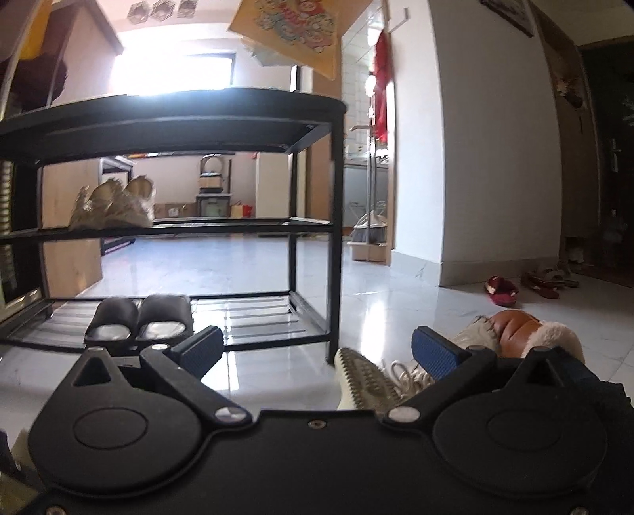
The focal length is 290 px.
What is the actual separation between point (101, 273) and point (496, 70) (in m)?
2.10

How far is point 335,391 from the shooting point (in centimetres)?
44.2

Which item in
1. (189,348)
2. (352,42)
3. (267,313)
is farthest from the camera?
(352,42)

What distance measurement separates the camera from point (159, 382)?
6.8cm

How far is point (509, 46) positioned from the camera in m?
1.06

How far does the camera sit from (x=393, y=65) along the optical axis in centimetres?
127.5

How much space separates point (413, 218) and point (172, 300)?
1.06 meters

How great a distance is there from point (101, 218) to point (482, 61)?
62.22 inches

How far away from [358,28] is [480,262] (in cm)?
270.5

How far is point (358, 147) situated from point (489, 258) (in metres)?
2.23

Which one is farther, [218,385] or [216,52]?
[216,52]

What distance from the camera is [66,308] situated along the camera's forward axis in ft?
2.24

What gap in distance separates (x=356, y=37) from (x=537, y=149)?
237.8cm

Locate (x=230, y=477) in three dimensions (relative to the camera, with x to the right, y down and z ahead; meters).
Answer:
(-0.015, 0.037, 0.039)

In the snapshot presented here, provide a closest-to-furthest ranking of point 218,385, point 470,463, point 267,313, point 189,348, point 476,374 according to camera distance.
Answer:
point 470,463 → point 476,374 → point 189,348 → point 218,385 → point 267,313

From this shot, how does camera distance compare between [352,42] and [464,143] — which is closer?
[464,143]

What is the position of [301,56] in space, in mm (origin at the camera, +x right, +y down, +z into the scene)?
(-43, -533, 644)

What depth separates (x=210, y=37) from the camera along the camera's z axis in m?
2.50

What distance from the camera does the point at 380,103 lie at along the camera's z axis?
1416 millimetres

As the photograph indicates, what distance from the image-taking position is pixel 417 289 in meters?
1.06

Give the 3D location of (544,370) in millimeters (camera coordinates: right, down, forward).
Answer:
(69, 34, 66)

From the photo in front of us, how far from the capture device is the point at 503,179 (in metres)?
1.14

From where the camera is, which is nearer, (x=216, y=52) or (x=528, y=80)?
(x=528, y=80)
